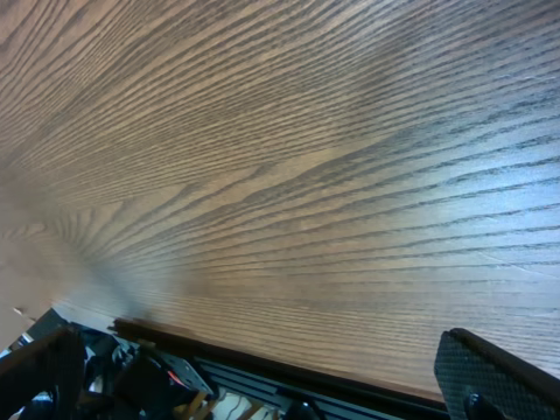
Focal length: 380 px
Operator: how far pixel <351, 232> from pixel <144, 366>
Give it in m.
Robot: 0.406 meters
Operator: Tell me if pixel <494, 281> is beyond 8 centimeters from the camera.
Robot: yes
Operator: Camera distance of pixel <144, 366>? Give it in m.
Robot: 0.492 meters
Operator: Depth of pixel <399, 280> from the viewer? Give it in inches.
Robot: 8.5 inches
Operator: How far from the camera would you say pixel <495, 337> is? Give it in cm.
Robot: 20.4 centimeters
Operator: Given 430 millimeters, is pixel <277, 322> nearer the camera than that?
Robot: yes
